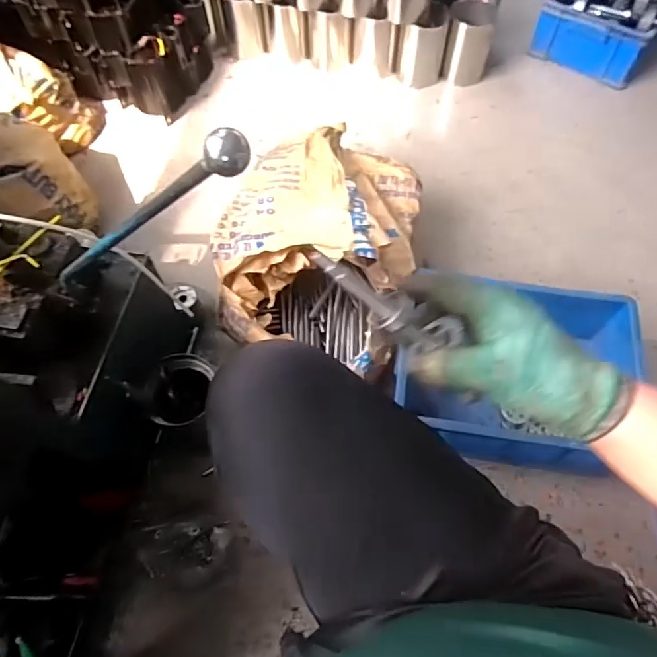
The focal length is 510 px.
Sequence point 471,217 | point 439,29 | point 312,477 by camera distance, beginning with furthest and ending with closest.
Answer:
1. point 439,29
2. point 471,217
3. point 312,477

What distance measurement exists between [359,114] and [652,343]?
3.041 feet

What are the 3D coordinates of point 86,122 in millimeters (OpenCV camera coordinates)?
(-579, -491, 1246)

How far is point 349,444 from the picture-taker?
0.428 metres

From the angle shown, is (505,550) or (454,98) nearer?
(505,550)

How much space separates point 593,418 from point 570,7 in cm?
140.3

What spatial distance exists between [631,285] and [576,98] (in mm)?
549

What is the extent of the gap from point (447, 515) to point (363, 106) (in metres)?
1.236

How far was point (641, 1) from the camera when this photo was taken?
1.193 m

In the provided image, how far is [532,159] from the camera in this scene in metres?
1.214

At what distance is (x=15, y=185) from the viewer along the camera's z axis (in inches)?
37.64

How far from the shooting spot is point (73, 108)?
121.7 centimetres

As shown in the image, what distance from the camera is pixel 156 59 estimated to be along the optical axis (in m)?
1.202

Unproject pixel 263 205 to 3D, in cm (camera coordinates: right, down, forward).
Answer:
(-11.7, -22.0, 92.7)

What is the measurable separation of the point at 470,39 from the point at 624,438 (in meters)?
1.282

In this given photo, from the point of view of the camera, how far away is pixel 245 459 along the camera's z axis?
1.409ft

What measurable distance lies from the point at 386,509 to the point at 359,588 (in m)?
0.066

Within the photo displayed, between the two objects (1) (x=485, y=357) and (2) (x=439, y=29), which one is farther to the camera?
(2) (x=439, y=29)

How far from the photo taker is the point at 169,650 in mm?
778

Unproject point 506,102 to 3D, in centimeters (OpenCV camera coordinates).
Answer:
(44.7, -56.3, 128.5)

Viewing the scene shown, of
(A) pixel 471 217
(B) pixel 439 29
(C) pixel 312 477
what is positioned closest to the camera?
(C) pixel 312 477

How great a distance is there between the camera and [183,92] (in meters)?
1.302

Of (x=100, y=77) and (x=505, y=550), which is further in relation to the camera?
(x=100, y=77)
